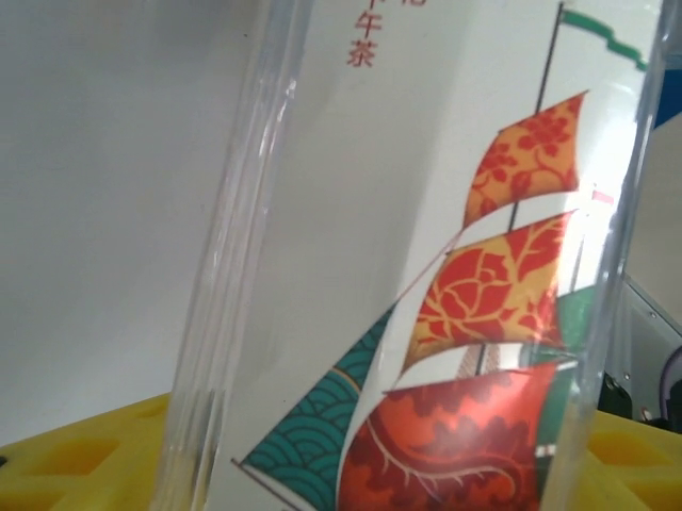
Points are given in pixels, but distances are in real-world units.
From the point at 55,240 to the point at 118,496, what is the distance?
0.216 meters

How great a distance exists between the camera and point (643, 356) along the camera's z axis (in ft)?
1.653

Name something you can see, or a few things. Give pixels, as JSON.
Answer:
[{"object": "clear tea bottle", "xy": [448, 320]}]

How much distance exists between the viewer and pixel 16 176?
23.5cm

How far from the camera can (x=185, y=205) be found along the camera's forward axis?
0.282 meters

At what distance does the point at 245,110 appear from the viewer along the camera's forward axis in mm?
349

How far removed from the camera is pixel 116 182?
0.866ft

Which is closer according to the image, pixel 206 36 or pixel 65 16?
pixel 65 16

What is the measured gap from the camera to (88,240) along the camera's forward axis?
240mm

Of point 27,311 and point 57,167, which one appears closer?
point 27,311

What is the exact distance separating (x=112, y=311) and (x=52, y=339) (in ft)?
0.099

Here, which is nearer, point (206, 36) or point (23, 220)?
point (23, 220)

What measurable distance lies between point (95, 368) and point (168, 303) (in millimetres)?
51

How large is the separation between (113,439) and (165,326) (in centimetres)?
18.0

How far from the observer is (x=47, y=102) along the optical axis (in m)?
0.265

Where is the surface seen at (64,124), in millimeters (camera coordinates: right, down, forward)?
(-176, -83, 264)

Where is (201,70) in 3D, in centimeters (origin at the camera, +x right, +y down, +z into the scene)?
(-11.6, -15.3, 34.5)

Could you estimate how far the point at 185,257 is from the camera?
0.265 m
